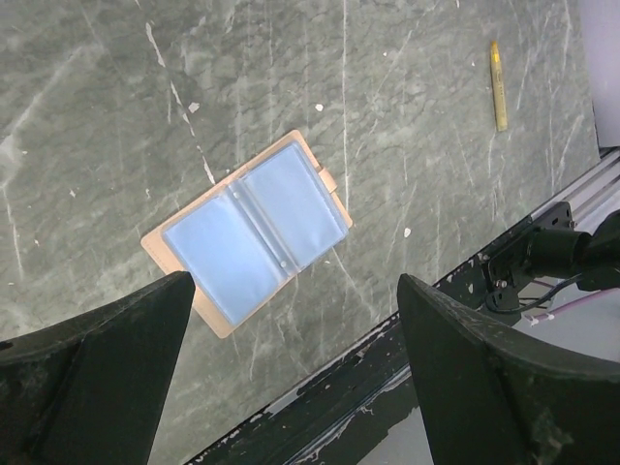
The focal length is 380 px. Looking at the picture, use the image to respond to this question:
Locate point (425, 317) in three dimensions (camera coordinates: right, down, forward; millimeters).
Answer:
(35, 25, 113)

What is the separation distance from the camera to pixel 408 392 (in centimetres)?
41.4

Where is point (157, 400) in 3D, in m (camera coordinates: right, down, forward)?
(-0.047, 0.051, 0.116)

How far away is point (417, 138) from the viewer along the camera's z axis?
403 mm

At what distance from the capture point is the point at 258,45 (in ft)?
1.02

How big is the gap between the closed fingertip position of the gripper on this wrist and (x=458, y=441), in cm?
7.5

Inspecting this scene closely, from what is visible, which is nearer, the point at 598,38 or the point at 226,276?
the point at 226,276

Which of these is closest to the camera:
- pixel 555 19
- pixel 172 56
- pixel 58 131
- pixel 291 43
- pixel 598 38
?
pixel 58 131

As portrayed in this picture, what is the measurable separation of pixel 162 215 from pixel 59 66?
0.12 m

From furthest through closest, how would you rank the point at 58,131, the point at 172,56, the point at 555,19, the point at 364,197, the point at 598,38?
the point at 598,38
the point at 555,19
the point at 364,197
the point at 172,56
the point at 58,131

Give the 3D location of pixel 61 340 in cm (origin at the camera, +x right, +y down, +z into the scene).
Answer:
(-5.3, 2.3, 8.1)

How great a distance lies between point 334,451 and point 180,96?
35.0cm

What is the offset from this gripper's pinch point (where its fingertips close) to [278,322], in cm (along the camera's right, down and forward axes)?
(-2.8, 5.8, 18.7)

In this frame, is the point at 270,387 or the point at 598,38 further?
the point at 598,38

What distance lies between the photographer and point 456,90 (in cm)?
42.9

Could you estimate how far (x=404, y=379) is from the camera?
40.9 centimetres

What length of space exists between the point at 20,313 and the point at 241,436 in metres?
0.20

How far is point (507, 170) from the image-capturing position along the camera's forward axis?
484 millimetres

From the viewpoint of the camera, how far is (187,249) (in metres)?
0.28

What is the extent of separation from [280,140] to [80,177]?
0.499ft

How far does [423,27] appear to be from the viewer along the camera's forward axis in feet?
1.31

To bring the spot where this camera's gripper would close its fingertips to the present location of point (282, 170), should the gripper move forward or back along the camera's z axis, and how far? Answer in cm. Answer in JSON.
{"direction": "forward", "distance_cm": 16.2}

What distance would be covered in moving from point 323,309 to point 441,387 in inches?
10.28

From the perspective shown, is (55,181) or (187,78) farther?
(187,78)

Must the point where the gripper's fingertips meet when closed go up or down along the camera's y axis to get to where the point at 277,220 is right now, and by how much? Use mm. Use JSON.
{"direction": "up", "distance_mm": 31}

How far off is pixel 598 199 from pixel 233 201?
610 millimetres

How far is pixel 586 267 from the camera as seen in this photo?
0.42 metres
